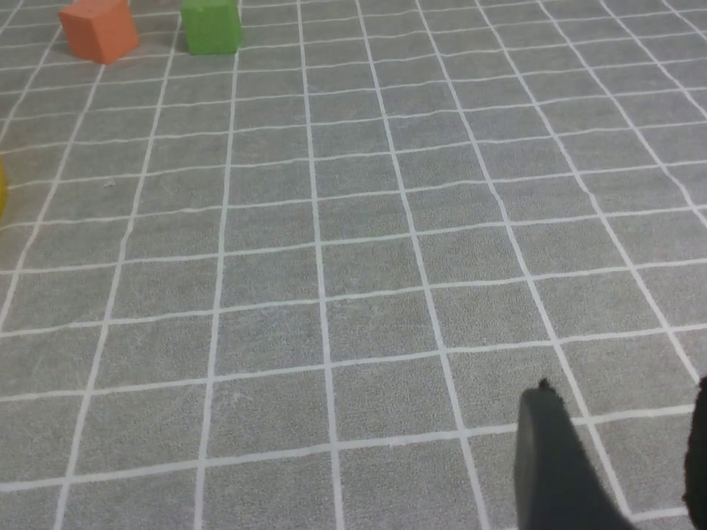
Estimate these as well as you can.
[request] the depth at pixel (41, 208)?
[A] 0.38 meters
[B] 0.64 meters
[reply] [A] 0.38 meters
[request] Compare the depth of pixel (526, 483) and pixel (2, 316); which is closer to the camera?
[A] pixel (2, 316)
[B] pixel (526, 483)
[reply] [B] pixel (526, 483)
[request] ok so pixel (189, 402) and pixel (619, 179), which one is further away from the camera in this shot
[A] pixel (619, 179)
[B] pixel (189, 402)
[reply] [A] pixel (619, 179)
[request] I need the actual distance from pixel (619, 179) to pixel (382, 67), not the on-screen one.
[A] 0.37 meters
[B] 0.19 meters
[C] 0.70 meters
[D] 1.33 meters
[reply] [B] 0.19 meters
[request] Which of pixel (382, 67) or pixel (362, 476) is the shorter distance from the camera?
[A] pixel (382, 67)
[B] pixel (362, 476)
[reply] [B] pixel (362, 476)
